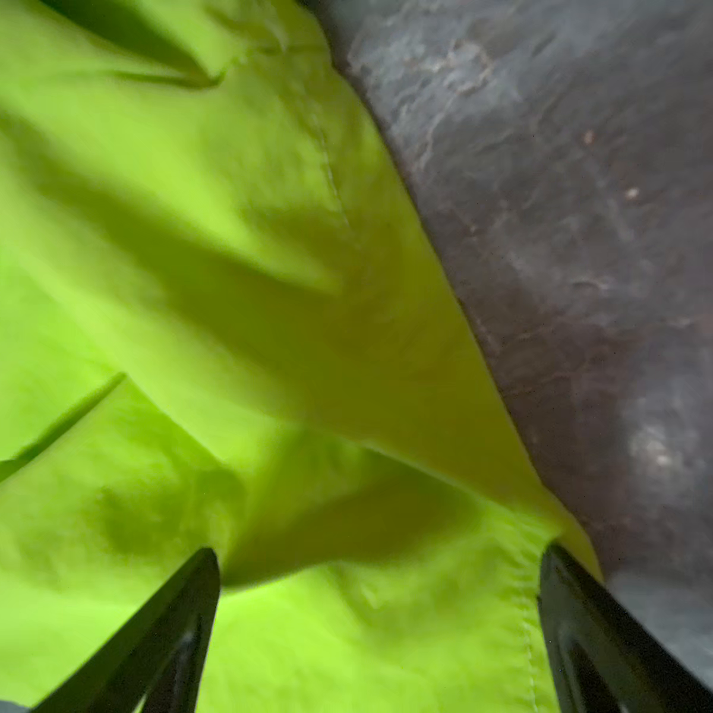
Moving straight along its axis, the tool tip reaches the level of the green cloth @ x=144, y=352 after 2 cm.
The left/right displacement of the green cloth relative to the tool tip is 5 cm left.
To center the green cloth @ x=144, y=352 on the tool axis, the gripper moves 5 cm left and 5 cm up.
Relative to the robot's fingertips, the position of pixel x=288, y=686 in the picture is lower.
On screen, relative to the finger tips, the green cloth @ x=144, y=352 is higher.
